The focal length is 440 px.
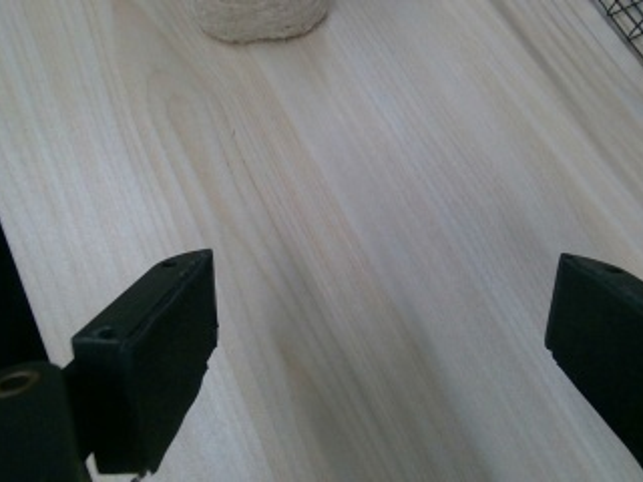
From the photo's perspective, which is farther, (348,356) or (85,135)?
(85,135)

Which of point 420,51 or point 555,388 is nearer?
point 555,388

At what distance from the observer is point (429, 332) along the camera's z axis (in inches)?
5.69

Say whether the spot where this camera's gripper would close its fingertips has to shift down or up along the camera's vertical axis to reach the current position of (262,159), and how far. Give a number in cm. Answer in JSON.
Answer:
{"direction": "up", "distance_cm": 3.6}

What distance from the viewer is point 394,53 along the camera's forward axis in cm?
17.2

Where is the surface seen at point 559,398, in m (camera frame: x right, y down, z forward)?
(0.078, 0.051, 0.138)

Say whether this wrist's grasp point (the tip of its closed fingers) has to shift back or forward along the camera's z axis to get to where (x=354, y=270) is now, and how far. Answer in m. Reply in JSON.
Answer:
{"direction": "forward", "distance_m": 0.038}

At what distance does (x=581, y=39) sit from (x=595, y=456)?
0.515 feet

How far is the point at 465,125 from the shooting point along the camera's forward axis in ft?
0.536

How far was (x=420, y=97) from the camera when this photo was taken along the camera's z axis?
0.166 m

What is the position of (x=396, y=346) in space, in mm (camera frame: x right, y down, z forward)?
(25, 35, 144)

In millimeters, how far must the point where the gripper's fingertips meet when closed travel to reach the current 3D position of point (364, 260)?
39

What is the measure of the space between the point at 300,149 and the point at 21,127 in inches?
4.06

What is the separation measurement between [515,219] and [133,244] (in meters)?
0.135

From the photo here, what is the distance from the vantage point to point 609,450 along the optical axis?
0.440 ft

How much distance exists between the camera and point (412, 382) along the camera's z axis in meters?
0.141

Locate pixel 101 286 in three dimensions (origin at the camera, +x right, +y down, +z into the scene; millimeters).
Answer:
(-74, 15, 150)

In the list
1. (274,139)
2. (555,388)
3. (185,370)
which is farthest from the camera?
(274,139)

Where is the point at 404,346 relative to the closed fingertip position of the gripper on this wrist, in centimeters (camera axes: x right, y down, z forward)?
(1.4, 2.9, 3.2)

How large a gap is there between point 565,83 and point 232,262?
145 mm

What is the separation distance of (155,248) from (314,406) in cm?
7.6

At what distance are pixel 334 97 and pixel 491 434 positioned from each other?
0.427ft

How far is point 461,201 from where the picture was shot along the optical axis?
156 mm

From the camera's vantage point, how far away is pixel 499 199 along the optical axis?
156mm

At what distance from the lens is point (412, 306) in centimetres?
14.7

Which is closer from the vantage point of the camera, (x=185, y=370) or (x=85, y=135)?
(x=185, y=370)

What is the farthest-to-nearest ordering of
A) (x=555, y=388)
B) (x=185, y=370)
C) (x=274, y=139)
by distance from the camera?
1. (x=274, y=139)
2. (x=555, y=388)
3. (x=185, y=370)
